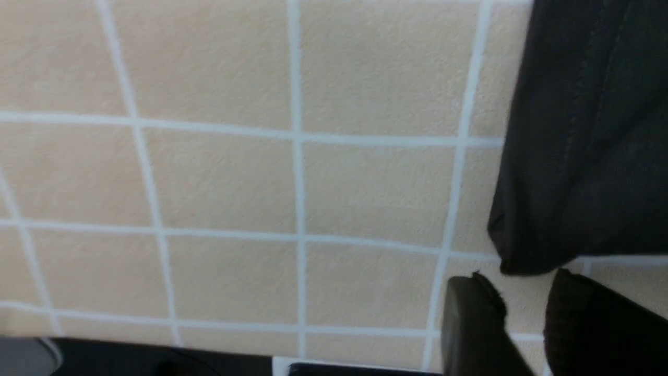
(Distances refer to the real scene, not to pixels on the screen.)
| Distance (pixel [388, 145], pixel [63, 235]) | 11.0 cm. |
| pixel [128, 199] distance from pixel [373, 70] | 8.6 cm. |
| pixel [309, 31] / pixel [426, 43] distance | 3.0 cm. |
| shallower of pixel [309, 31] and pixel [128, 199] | Pixel [309, 31]. |
